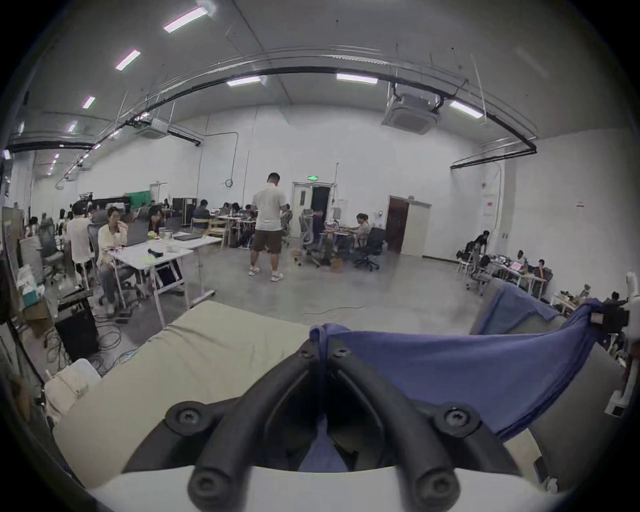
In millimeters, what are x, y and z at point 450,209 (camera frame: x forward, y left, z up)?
(6164, -5103, 1829)

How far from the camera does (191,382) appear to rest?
1.866ft

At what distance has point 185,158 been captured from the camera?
6.664 m

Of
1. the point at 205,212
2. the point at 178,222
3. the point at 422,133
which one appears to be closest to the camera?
the point at 178,222

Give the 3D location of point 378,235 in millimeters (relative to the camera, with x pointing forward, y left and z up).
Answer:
(4357, -1390, 492)

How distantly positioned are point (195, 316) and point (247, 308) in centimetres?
112.1

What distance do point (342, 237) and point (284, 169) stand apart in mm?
3788

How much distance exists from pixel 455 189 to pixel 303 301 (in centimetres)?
727.9

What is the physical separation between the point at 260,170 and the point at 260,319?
686.0 centimetres

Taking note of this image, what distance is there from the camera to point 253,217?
4867 mm

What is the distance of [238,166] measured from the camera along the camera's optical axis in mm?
6612

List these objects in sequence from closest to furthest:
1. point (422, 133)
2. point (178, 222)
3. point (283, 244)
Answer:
point (178, 222) → point (422, 133) → point (283, 244)

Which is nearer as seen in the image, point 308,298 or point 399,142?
point 308,298

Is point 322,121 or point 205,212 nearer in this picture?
point 205,212

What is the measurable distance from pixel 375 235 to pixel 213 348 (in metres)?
4.164

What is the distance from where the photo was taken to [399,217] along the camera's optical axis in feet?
21.473

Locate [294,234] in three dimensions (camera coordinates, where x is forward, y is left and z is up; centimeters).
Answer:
(712.3, 98.9, 83.7)

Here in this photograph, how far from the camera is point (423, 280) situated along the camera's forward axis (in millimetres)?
4037

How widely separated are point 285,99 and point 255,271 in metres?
6.053

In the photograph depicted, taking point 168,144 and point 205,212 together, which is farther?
point 168,144

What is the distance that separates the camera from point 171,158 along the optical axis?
6688 mm

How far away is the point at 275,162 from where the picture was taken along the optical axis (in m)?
6.487

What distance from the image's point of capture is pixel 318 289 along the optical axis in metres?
2.952
